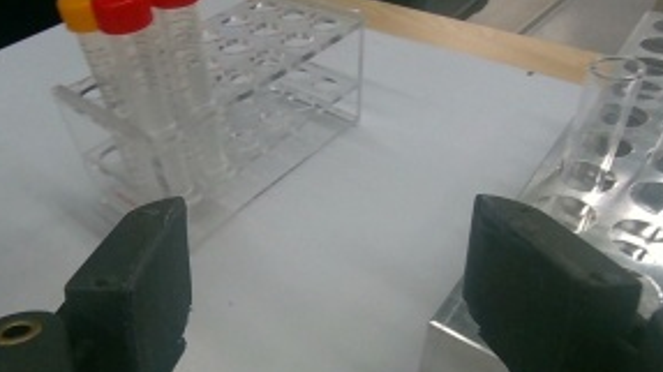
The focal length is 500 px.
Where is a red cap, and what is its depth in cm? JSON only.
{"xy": [121, 5], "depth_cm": 17.6}
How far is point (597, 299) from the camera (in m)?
0.07
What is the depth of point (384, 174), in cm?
29.7
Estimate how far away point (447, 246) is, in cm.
25.6
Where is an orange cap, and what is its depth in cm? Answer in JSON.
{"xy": [75, 3], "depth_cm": 19.4}
